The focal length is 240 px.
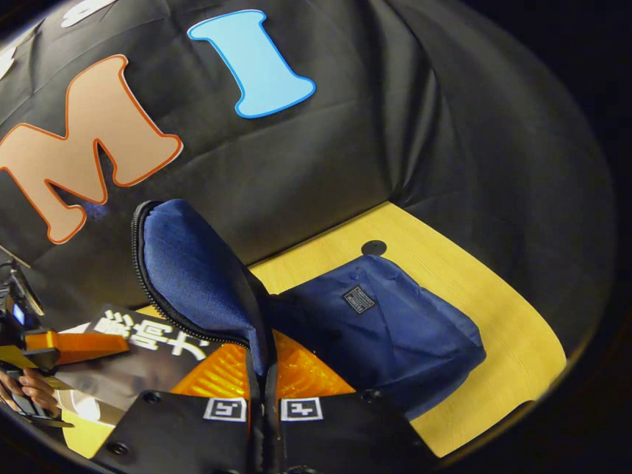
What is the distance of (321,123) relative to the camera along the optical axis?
38.5 cm

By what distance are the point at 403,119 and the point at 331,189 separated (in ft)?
0.799

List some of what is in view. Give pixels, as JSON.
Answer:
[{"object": "dark-covered book", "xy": [140, 342]}]

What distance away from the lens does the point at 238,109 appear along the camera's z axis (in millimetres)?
317

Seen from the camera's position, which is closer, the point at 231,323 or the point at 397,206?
the point at 231,323

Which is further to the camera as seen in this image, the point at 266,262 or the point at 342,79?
the point at 266,262

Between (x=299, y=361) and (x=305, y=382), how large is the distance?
0.056 ft

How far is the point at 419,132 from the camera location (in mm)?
444

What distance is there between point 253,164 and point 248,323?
1.154 feet

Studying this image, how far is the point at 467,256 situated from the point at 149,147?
57.2 centimetres

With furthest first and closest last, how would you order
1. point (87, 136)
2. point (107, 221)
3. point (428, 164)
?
point (428, 164) > point (107, 221) > point (87, 136)

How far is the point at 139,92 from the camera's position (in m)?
0.219

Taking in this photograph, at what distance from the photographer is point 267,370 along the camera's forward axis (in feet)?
0.294

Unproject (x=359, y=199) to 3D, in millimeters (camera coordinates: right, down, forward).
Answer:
(101, -95, 521)

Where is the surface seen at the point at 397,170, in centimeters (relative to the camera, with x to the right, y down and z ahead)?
(19.3, -17.0, 50.0)

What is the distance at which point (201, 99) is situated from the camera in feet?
0.921

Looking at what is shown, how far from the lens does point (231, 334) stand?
4.02 inches

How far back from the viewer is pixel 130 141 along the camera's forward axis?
258 millimetres
